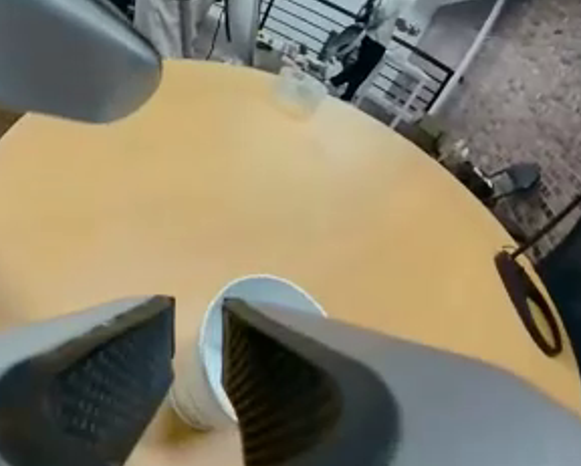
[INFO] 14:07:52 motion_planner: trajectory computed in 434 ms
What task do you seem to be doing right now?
I seem to be gripping the rim of a white cup on the table, either to pick it up or to put it down.
Say which is nearer to the lens: the cup near 263,293 or point 352,190. Use a full sentence.
Checking the cup near 263,293 against point 352,190, the one with less depth is the cup near 263,293.
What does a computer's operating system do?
It manages the computer's hardware and lets other programs run on it.
camera-to-point 408,259 minus camera-to-point 164,212? (Unit: cm) Use a full sentence.
The depth of point 408,259 minus the depth of point 164,212 comes out to 17.4 centimeters.
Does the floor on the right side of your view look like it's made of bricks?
Yes, it does.
How far does the camera sit from point 460,222? (Unit: cm) Tell me briefly.
Point 460,222 lies at roughly 65.4 centimeters from the camera.
From where the camera stands, is point 263,208 or point 146,73 closer? Use a full sentence.
Comparing how far point 263,208 and point 146,73 are from the camera, the nearer is point 146,73.
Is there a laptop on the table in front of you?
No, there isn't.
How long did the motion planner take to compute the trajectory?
434 ms
